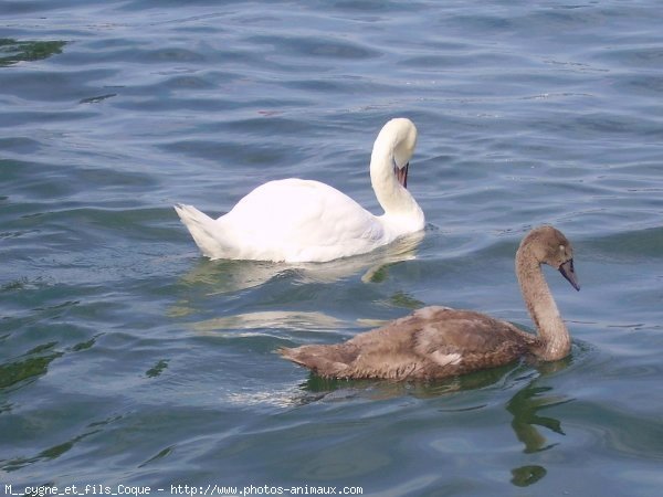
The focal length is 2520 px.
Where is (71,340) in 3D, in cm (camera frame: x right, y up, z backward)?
(-153, -54, -1485)

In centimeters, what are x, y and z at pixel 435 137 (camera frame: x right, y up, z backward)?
(102, 108, -2454)

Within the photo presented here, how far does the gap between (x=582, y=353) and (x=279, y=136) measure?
416 inches

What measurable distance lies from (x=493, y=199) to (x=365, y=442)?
8.94 metres

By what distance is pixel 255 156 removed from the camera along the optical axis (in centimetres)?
2364

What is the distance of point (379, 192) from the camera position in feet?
66.7

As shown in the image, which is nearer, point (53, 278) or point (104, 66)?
point (53, 278)

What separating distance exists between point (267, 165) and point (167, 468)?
37.9 ft

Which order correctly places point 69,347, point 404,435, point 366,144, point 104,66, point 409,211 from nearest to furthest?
1. point 404,435
2. point 69,347
3. point 409,211
4. point 366,144
5. point 104,66

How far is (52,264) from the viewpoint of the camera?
57.7 feet

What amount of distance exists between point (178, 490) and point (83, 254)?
6832 mm

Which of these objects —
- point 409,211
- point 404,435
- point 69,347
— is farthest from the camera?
point 409,211

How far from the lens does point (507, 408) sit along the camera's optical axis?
1306 centimetres

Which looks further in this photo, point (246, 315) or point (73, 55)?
point (73, 55)

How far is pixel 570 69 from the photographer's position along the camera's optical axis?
28742mm

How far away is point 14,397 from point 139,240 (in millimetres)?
5691

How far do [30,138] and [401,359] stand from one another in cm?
1116

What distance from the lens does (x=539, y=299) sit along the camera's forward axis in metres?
14.5

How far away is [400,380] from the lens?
44.4 ft

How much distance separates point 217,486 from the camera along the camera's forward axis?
11517 millimetres

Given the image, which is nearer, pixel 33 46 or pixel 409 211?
pixel 409 211

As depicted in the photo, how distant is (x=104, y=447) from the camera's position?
486 inches

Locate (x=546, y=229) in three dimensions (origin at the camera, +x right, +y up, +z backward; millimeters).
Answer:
(1242, 112, -14583)
